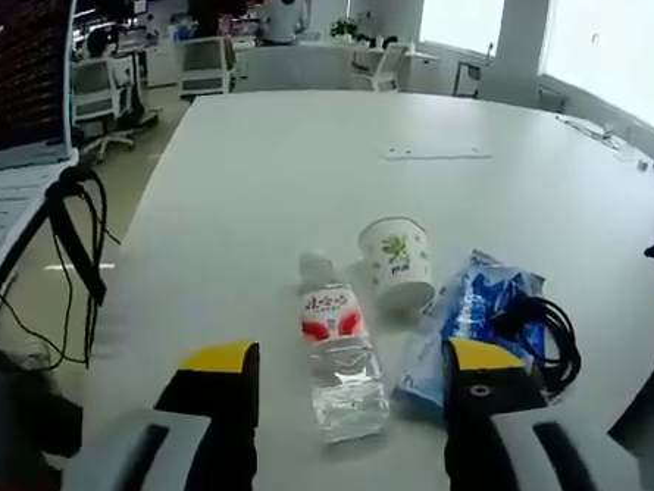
The actual length of the white paper cup at x=393, y=241 is close to 9.3 centimetres.
Side to side, the width of the white paper cup at x=393, y=241 is about 5.5 centimetres.
